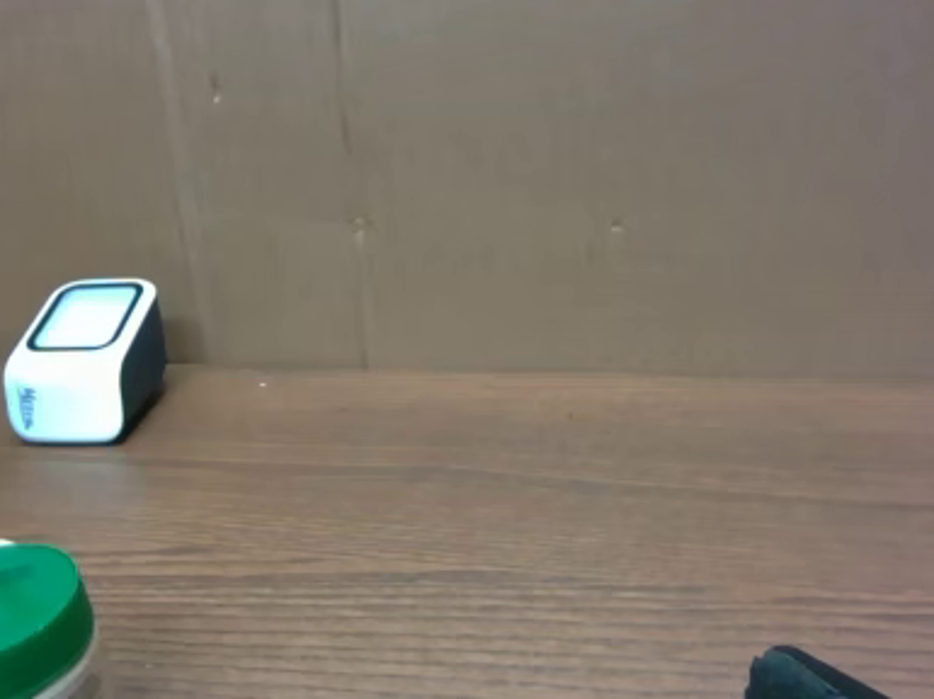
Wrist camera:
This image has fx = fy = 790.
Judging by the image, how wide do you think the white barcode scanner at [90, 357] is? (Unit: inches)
Probably around 4.5 inches.
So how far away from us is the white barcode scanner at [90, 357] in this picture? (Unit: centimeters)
About 55.1 centimeters.
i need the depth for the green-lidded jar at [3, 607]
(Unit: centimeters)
Maybe 27.5 centimeters.
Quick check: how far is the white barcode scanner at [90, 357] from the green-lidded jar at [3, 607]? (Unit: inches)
Just about 11.9 inches.
